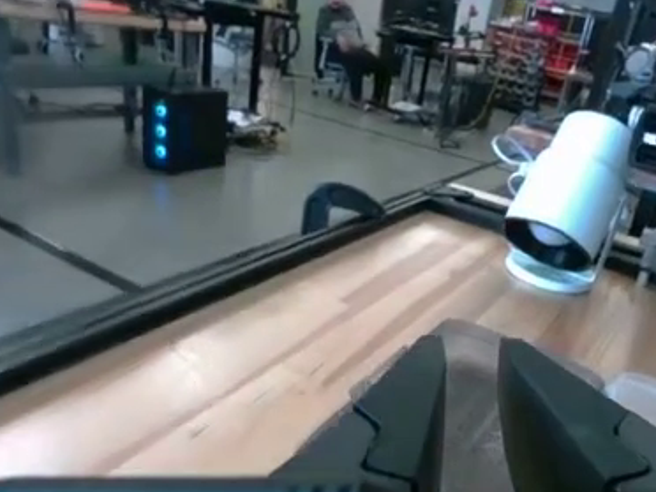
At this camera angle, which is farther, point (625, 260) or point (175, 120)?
point (175, 120)

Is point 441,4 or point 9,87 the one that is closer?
point 9,87

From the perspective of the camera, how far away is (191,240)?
2752mm

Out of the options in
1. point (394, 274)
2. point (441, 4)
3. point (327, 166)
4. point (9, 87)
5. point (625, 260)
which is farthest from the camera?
point (441, 4)

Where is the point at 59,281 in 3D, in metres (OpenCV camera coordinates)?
(-0.965, 0.133, 2.273)

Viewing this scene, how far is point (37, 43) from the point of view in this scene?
3.810 meters

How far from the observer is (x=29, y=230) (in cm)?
265.7

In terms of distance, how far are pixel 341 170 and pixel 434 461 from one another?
4014 mm

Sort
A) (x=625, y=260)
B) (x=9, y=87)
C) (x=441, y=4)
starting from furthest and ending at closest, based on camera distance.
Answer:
(x=441, y=4), (x=9, y=87), (x=625, y=260)

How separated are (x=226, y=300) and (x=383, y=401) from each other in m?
0.453

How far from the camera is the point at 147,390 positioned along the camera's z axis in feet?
1.288

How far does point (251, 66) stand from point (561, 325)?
14.136 ft

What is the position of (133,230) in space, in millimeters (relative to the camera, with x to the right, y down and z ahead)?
(-867, -69, 2790)

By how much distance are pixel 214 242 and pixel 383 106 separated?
9.821 ft

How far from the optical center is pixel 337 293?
1.808ft

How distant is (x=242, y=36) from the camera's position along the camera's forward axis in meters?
4.608

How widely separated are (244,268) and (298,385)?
168mm

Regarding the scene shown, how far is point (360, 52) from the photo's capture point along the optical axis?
16.117ft

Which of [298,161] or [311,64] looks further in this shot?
[311,64]

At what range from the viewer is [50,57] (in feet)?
12.282

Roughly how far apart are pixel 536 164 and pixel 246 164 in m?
3.491

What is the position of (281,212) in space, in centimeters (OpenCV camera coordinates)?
(-24.0, -18.1, 322.6)

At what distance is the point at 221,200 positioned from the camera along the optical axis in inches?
130.48
